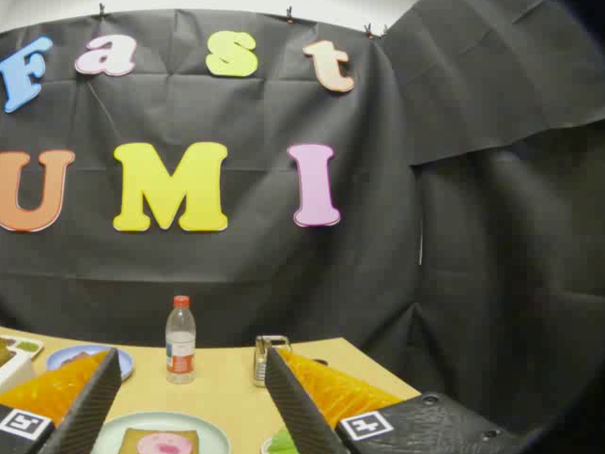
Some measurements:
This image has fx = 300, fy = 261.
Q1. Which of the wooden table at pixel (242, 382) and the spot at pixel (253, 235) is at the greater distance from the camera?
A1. The spot at pixel (253, 235) lies farther out.

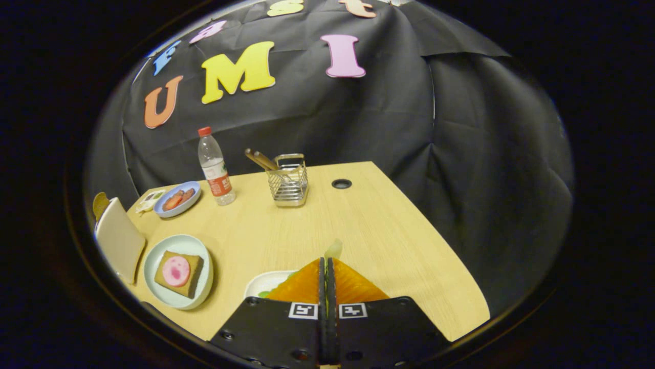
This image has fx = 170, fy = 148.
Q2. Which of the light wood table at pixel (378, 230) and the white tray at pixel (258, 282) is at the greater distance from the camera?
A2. The light wood table lies farther out.

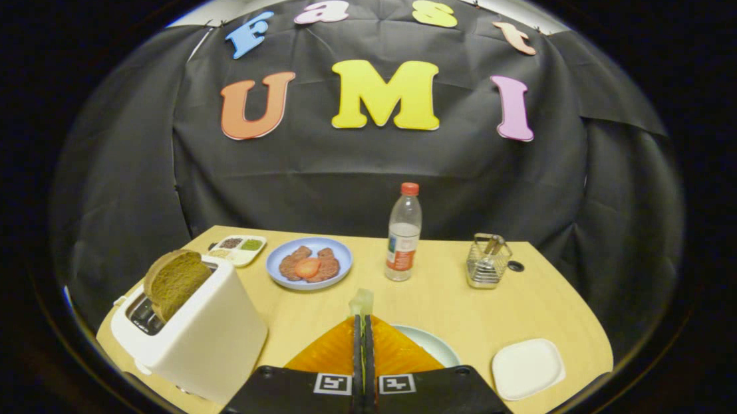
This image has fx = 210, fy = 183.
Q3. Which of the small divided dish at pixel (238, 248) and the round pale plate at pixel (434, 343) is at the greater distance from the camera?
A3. The small divided dish lies farther out.

